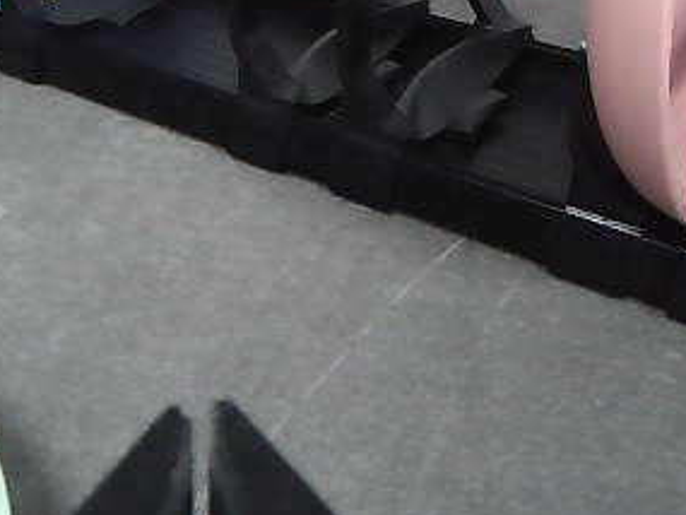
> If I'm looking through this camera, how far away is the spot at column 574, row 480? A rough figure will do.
29 centimetres
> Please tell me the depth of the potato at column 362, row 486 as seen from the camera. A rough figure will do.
This image doesn't seem to have a potato in it.
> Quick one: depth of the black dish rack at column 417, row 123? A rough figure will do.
38 centimetres
